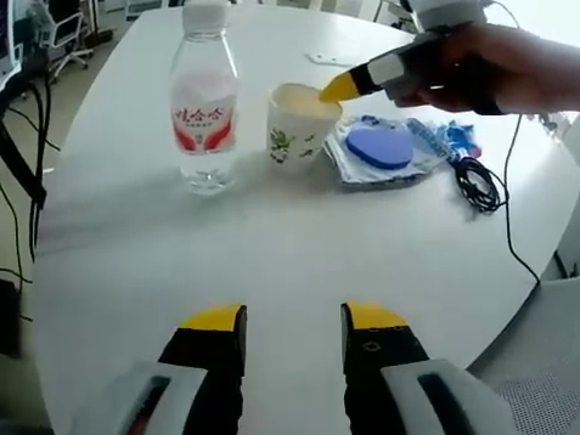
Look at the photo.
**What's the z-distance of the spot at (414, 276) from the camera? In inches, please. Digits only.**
9.2

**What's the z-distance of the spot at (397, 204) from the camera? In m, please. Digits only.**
0.281

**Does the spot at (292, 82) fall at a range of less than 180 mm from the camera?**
no

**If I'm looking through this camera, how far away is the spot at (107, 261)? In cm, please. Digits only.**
18.4

